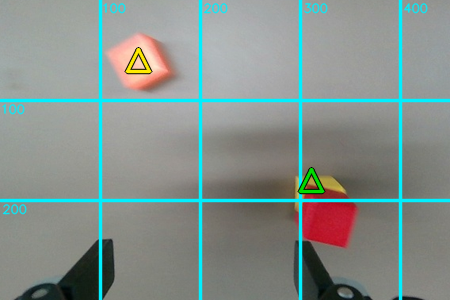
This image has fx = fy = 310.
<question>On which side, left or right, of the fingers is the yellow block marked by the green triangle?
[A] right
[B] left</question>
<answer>[A] right</answer>
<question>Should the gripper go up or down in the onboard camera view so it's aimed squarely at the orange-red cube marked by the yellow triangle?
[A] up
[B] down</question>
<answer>[A] up</answer>
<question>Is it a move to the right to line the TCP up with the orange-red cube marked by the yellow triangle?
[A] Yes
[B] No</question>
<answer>[B] No</answer>
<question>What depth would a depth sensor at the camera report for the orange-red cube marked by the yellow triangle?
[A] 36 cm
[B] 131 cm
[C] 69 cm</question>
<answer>[A] 36 cm</answer>
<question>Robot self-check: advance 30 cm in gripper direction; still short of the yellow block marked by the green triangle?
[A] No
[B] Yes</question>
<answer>[A] No</answer>
